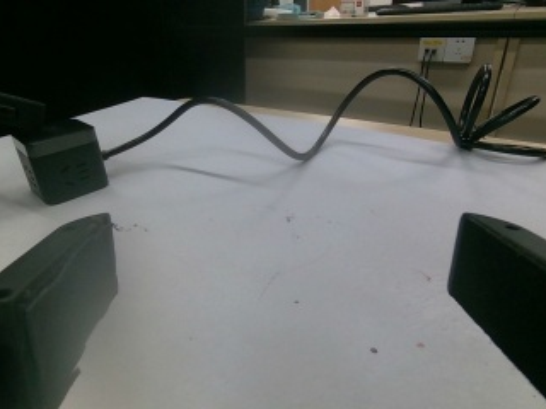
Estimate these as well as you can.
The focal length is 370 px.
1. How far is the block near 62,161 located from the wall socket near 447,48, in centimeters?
136.0 cm
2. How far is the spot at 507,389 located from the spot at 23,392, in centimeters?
17.1 cm
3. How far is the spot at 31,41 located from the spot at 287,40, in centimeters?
108.6 cm
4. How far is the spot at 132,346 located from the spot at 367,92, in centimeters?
149.1 cm
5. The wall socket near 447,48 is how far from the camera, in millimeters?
1302 mm
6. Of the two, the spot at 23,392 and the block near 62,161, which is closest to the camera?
the spot at 23,392
